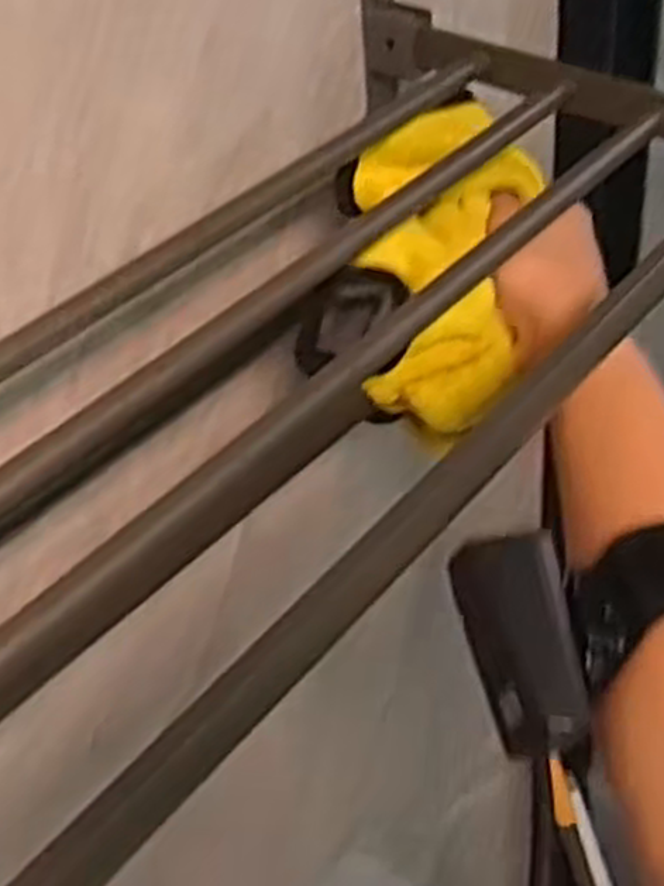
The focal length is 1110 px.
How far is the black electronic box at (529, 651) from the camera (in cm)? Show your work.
Endpoints: (521, 532), (578, 771)
Physical size ≈ 8.0 cm
Size in the image = √((578 - 521)² + (771 - 532)²) = 246 px
Depth = focal length × physical size / size in the image = 1110 × 8.0 / 246 = 36.1 cm
